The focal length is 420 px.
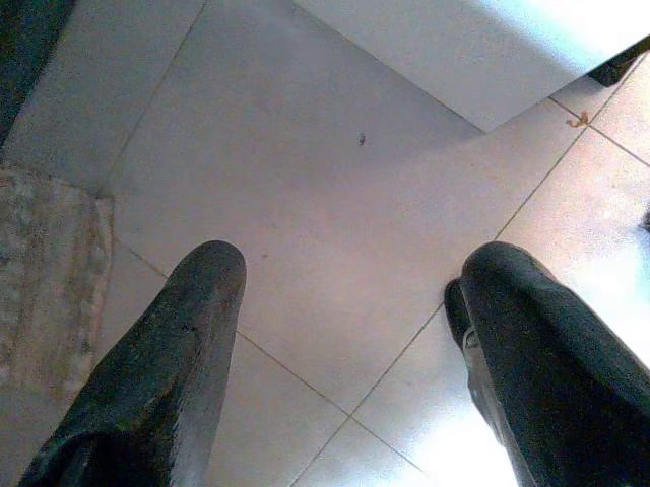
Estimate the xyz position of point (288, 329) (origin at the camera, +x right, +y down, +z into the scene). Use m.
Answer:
(-0.063, 0.143, 0.663)

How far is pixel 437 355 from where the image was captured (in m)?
0.630

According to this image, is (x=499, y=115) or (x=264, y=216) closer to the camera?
(x=499, y=115)

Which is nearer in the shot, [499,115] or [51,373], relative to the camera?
[499,115]

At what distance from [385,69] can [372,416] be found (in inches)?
21.08

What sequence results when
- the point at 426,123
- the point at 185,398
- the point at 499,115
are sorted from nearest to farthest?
1. the point at 185,398
2. the point at 499,115
3. the point at 426,123

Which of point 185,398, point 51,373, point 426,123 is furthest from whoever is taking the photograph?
point 51,373

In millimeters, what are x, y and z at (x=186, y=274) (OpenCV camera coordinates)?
(-29, 7, 85)

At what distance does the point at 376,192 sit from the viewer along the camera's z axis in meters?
0.622

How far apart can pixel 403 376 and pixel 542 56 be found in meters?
0.490

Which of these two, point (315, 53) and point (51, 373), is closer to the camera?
point (315, 53)

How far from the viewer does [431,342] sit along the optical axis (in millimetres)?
629

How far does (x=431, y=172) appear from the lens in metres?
0.607

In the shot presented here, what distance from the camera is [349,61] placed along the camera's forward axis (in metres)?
0.607

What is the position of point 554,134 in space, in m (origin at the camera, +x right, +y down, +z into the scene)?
(0.320, -0.150, 0.579)

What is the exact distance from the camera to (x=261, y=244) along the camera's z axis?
2.160ft

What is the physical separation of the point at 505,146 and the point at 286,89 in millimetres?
333

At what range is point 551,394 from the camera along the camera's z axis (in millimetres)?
67

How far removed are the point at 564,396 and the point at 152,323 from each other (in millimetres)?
68

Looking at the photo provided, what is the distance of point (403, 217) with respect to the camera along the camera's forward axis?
0.620 m

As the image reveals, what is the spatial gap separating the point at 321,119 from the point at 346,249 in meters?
0.201

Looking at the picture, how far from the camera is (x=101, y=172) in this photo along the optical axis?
0.696m

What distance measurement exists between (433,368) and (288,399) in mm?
239
